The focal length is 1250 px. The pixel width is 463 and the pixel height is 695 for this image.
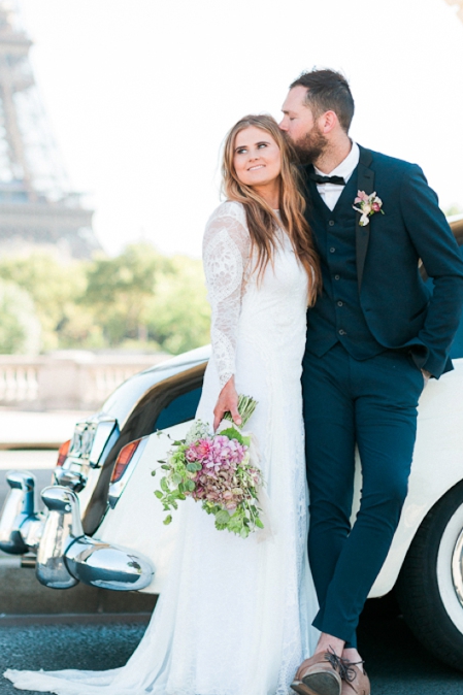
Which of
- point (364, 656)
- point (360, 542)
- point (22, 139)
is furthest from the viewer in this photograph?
point (22, 139)

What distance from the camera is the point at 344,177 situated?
383cm

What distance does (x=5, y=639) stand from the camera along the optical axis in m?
4.50

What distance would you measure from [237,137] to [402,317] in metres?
0.74

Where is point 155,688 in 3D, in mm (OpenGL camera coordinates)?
(-221, -982, -3671)

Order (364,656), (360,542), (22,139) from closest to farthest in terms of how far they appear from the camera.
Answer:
1. (360,542)
2. (364,656)
3. (22,139)

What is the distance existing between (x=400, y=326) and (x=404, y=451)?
36 centimetres

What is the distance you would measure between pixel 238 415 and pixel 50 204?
65.9 meters

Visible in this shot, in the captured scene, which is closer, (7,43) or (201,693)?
(201,693)

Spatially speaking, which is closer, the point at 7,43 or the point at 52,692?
the point at 52,692

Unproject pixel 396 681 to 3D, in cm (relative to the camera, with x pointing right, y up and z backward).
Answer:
(50, -101, -388)

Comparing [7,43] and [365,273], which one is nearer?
[365,273]

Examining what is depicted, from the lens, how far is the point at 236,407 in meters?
3.71

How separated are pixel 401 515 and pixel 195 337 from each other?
5291cm

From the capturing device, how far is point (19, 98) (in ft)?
225

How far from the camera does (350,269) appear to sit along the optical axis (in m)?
3.75

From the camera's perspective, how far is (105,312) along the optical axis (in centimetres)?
6592

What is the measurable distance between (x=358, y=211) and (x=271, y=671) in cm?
135

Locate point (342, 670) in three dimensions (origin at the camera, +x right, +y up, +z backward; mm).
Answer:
(311, -903, -3569)

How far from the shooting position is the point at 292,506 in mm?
3718

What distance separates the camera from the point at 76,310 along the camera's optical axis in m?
66.4

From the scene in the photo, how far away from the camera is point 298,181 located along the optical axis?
382cm

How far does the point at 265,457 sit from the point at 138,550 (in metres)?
0.48
